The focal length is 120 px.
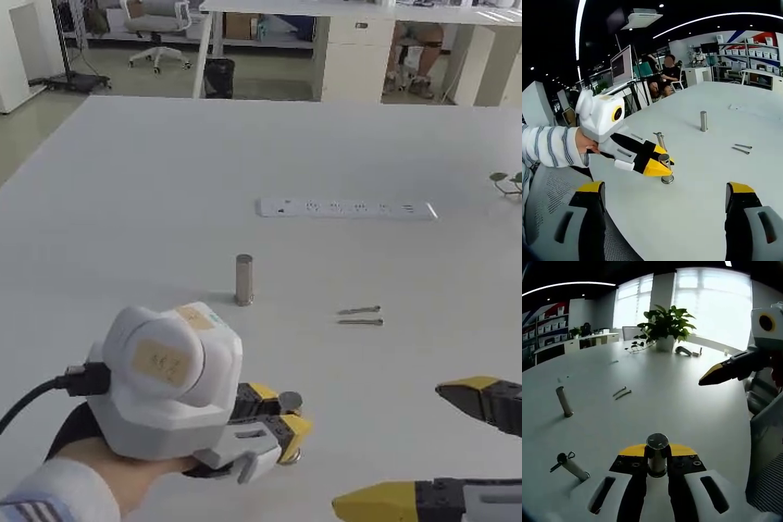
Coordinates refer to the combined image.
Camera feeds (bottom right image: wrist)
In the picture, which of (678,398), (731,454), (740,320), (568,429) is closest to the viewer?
(731,454)

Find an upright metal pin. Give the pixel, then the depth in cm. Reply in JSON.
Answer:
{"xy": [657, 448], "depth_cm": 9.1}

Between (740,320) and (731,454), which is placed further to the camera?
(740,320)

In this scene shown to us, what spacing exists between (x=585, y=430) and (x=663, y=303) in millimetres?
2937

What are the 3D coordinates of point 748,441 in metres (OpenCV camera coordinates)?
(0.209, 0.109, 0.169)

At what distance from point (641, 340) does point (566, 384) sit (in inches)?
42.61

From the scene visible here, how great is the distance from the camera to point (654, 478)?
0.406 ft

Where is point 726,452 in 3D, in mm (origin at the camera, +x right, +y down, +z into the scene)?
(132, 110, 155)

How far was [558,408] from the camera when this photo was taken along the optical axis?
0.695 ft

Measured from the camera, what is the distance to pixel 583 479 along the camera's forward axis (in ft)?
0.321

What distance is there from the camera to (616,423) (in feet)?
0.669

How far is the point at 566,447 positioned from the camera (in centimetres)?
13.9

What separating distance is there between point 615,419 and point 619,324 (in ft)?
13.321

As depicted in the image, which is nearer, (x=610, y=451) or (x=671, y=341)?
(x=610, y=451)

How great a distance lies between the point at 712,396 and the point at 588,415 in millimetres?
336

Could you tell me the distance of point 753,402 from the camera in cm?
87.9

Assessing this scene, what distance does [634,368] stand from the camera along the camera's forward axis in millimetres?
452

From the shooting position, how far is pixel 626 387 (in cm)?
32.2
